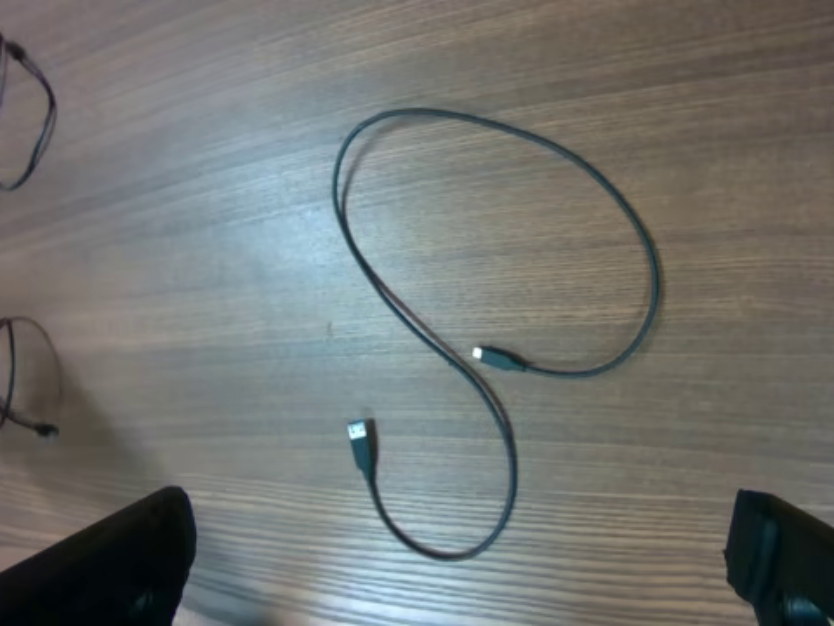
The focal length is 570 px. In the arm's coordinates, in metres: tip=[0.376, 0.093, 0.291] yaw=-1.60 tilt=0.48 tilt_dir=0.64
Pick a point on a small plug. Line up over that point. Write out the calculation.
Small plug: pixel (494, 357)
Where the gripper would land: (608, 339)
Gap right in the picture: about -0.079 m
Gap up in the picture: about -0.016 m
Picture right, in the arm's axes = (cos(yaw), sin(yaw)) = (cos(-1.60), sin(-1.60)) = (-0.029, -1.000)
Picture up, in the arm's axes = (-sin(yaw), cos(yaw)) = (1.000, -0.029)
Move = gap right * picture right + gap up * picture up = -0.079 * (-0.029, -1.000) + (-0.016) * (1.000, -0.029) = (-0.014, 0.079) m
Goal = tip + move = (0.376, 0.093) + (-0.014, 0.079) = (0.362, 0.172) m
Distance to move = sqrt((-0.014)^2 + 0.079^2) = 0.080 m
Lined up already (within 0.02 m)? 0.080 >= 0.02, so no
